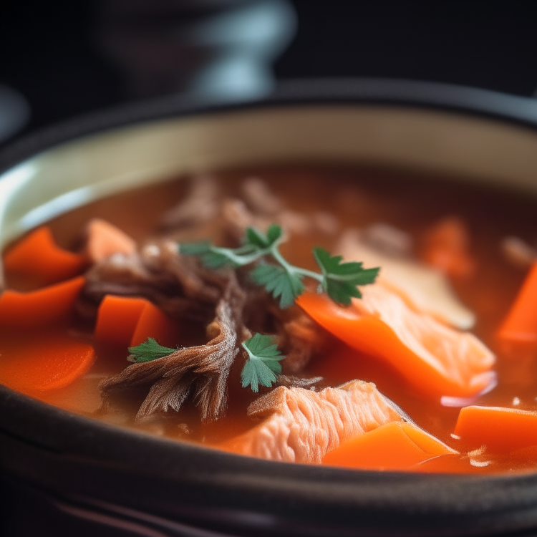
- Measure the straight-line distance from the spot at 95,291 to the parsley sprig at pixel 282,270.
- About 5.2 cm.
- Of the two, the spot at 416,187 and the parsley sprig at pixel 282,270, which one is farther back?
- The spot at 416,187.
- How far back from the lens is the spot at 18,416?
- About 26.7 cm.
